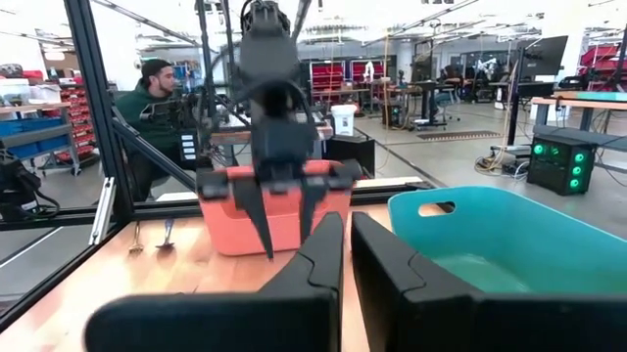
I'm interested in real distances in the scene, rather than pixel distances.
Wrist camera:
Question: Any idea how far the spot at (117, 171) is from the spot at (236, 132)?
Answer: About 117.7 cm, straight-line.

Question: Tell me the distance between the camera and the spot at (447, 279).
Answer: Somewhere near 6.3 cm.

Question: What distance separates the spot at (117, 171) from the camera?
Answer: I'd say 68.6 cm.

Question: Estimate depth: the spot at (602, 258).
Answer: It's about 33.8 cm away.

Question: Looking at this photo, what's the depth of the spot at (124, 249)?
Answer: 60.0 cm from the camera.

